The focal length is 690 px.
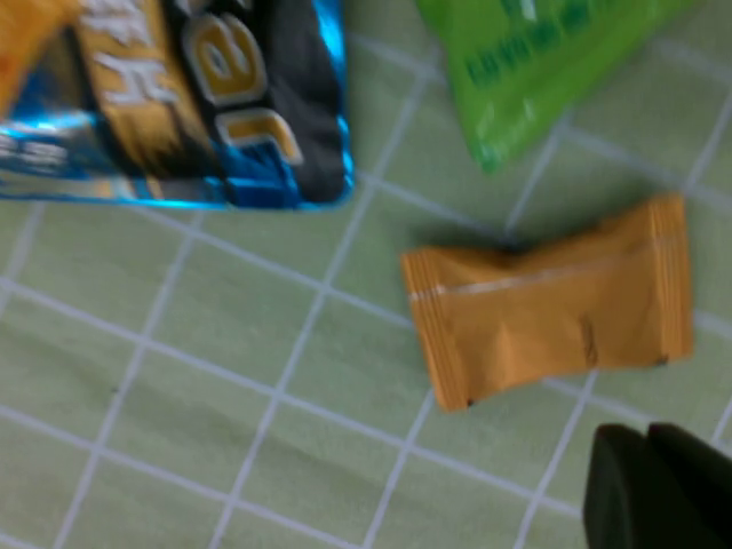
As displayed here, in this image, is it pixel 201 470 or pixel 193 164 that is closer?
pixel 193 164

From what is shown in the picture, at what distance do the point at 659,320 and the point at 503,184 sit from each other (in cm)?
6.6

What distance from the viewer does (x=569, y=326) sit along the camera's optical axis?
22.0 cm

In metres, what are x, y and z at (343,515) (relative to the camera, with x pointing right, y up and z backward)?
(-0.007, -0.077, -0.238)

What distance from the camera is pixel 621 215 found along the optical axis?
23.0 cm

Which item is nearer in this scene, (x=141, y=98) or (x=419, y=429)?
(x=141, y=98)

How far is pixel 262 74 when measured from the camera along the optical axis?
0.214m

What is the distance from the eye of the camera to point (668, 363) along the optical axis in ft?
0.779

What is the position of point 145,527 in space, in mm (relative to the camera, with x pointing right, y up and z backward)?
(-74, -81, -237)

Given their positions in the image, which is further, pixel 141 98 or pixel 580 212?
pixel 580 212

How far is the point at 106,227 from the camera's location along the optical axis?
0.756ft

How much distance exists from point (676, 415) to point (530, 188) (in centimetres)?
9.3

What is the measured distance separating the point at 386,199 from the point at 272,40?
61mm

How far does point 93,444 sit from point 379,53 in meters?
0.161

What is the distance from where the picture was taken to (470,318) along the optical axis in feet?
0.718

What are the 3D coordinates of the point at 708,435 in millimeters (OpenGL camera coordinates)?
(118, -50, -240)

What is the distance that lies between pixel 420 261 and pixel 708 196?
0.100 m

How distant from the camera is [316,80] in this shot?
8.61 inches

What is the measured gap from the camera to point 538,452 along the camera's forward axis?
23.9 centimetres

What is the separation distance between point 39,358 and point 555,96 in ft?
0.606

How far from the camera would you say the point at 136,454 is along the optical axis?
0.235 meters
